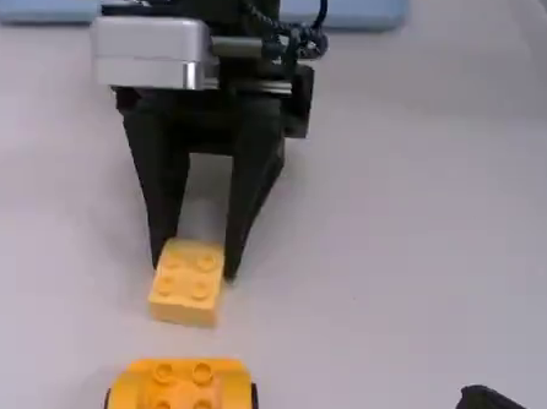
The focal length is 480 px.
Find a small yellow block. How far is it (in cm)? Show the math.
Location: (189, 273)
Edges: (180, 324), (192, 241)
Size in the image = √((192 - 180)² + (324 - 241)²) = 84 px
True size ≈ 4.1 cm
Distance from the camera = focal length · true size / size in the image = 480 · 4.1 / 84 = 23.4 cm
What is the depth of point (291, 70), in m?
0.220
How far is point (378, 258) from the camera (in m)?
0.260
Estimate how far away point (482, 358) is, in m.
0.224
